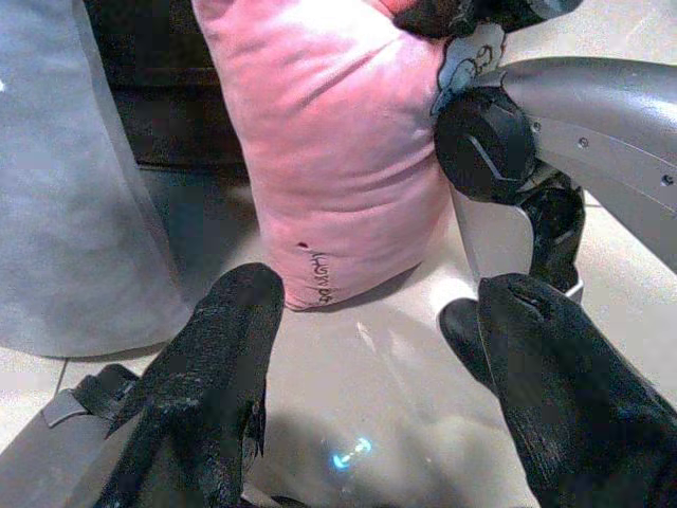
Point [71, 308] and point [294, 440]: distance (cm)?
27.5 cm.
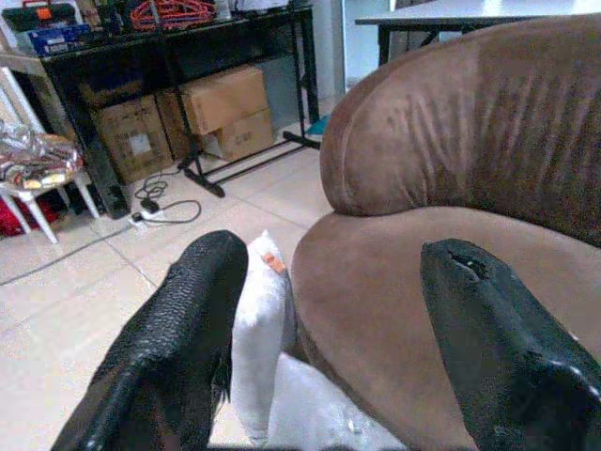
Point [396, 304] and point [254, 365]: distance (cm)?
30.1 cm.
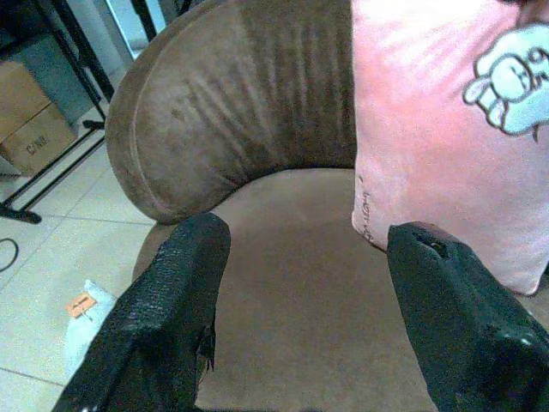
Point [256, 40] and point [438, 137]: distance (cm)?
43.3 cm.
